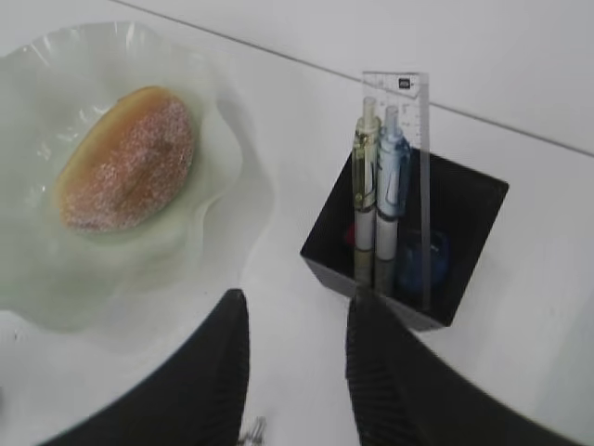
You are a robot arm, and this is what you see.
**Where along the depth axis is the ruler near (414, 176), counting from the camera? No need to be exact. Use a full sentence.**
Along the camera's viewing axis, the ruler near (414, 176) is 23cm out.

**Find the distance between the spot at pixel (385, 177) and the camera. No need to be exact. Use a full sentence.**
Along the camera's viewing axis, the spot at pixel (385, 177) is 22cm out.

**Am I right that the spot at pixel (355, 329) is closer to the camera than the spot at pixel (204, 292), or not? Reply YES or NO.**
YES

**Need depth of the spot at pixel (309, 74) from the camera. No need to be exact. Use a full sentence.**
The picture puts the spot at pixel (309, 74) at a depth of 36cm.

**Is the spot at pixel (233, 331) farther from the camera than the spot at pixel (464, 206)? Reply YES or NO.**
NO

